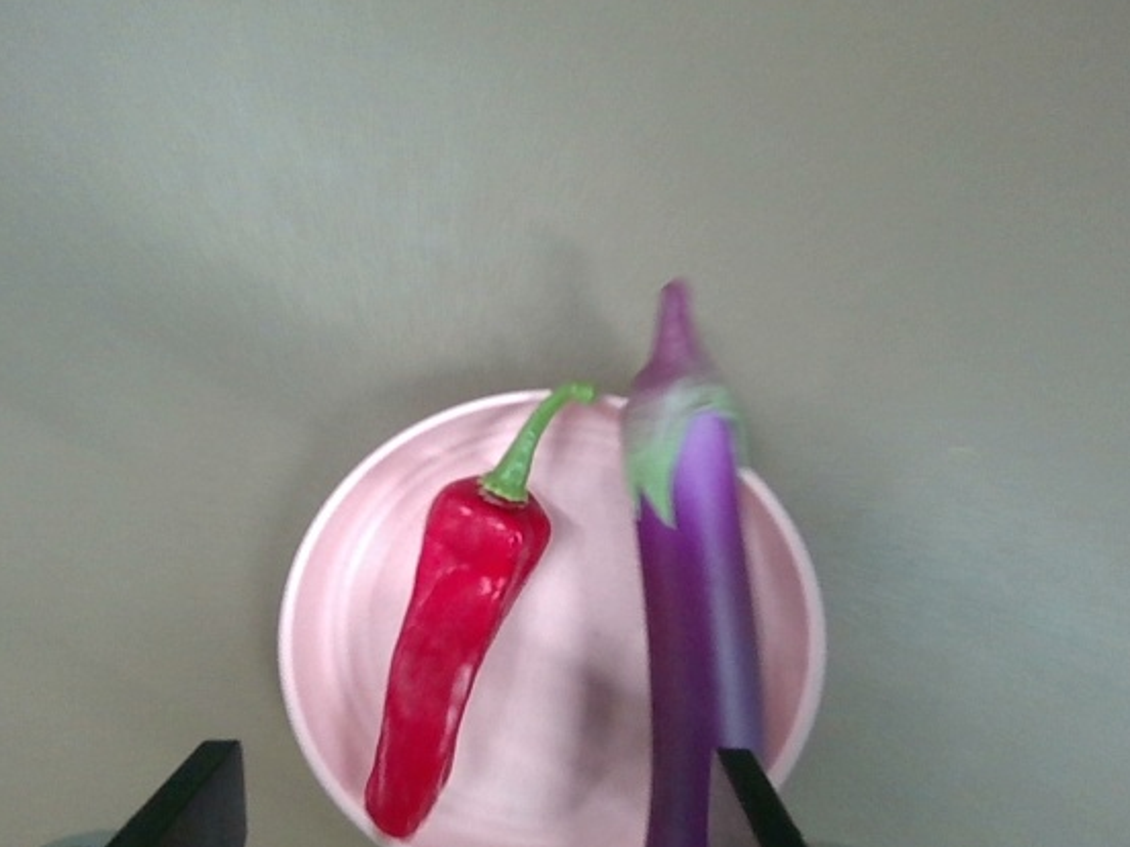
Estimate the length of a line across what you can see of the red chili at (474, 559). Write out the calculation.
Physical size ≈ 16.1 cm
Edge pixels: (367, 810), (542, 402)
Size in the image = √((542 - 367)² + (810 - 402)²) = 444 px
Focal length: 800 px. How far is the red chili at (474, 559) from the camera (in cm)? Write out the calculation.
Depth = focal length × physical size / size in the image = 800 × 16.1 / 444 = 29.0 cm
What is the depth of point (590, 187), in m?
0.287
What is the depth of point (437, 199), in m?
0.287
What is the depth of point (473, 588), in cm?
26.6
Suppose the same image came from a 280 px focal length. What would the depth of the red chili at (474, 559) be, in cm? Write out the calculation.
Depth = focal length × physical size / size in the image = 280 × 16.1 / 444 = 10.2 cm
